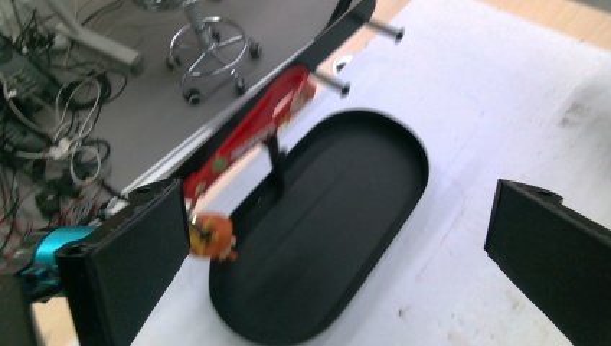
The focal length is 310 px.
Comparing the surface at (69, 146) with the surface at (327, 270), the nearer to the camera is the surface at (327, 270).
The surface at (252, 49) and the surface at (345, 137) are 1.007 meters apart.
The extra depth of the surface at (20, 26) over the surface at (3, 136) is 0.300 meters.
Measured in 3D, the distance from the surface at (20, 26) to the surface at (327, 270) is 1.809 meters.
Depth comparison of the surface at (345, 137) and the surface at (252, 49): the farther is the surface at (252, 49).
The surface at (118, 176) is at a depth of 1.120 meters.
